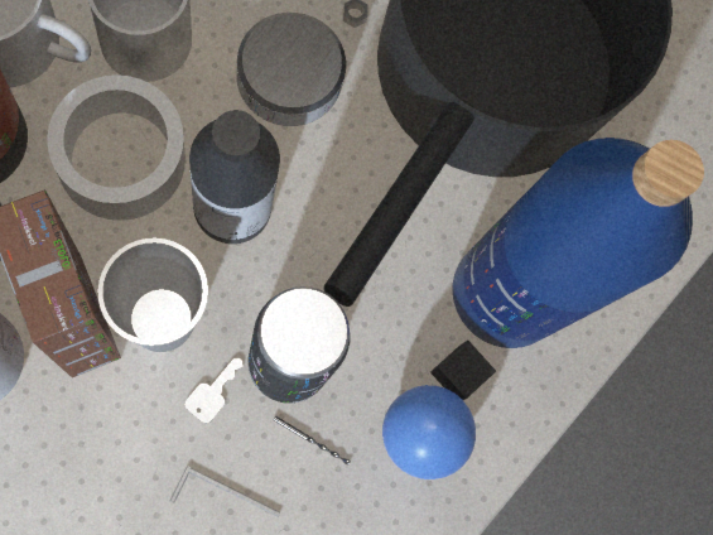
* **estimated depth of point (629, 28) (inches):** 33
* **the nut @ (355, 5) to point (511, 324) dist (inches):** 12
* **real distance the hex key @ (220, 486) to the cup @ (153, 293) (inches):** 6
